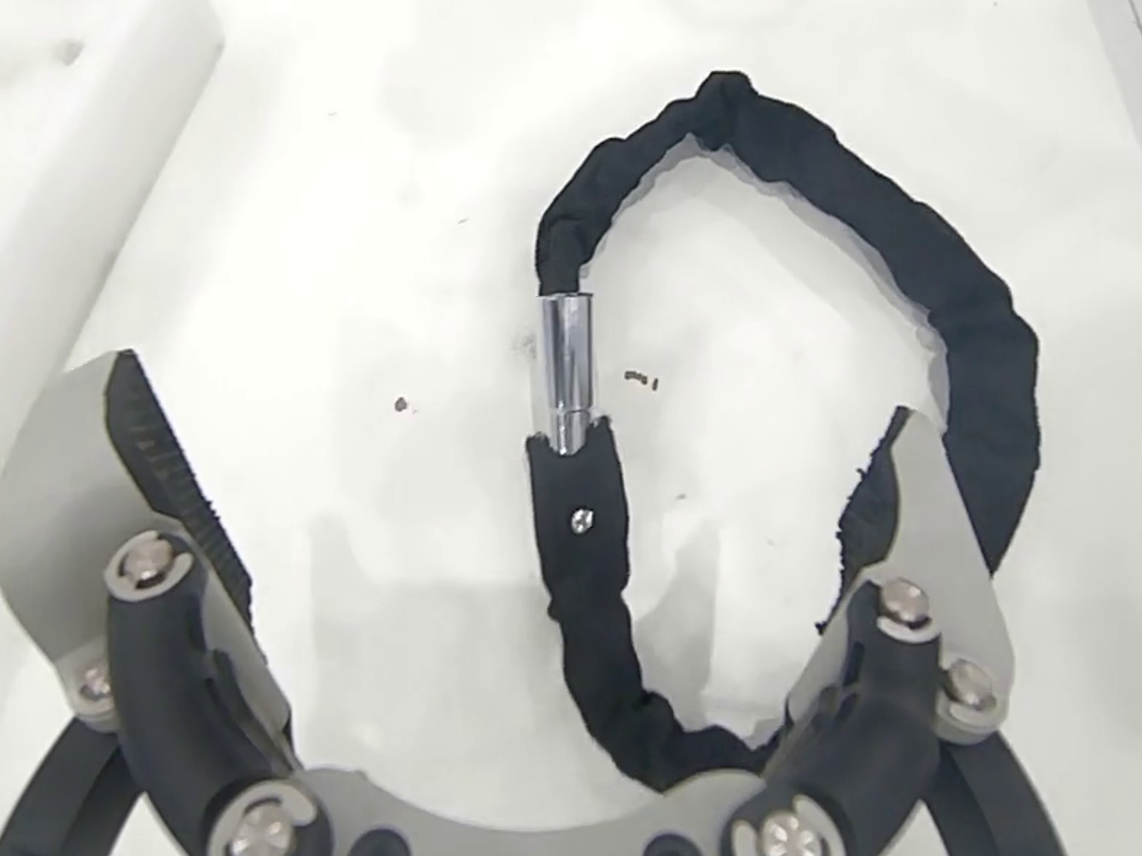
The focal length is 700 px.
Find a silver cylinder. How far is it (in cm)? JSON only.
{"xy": [568, 372], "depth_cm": 20.5}
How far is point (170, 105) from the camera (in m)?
0.280
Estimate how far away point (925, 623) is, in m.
0.083
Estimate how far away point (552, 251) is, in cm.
23.7
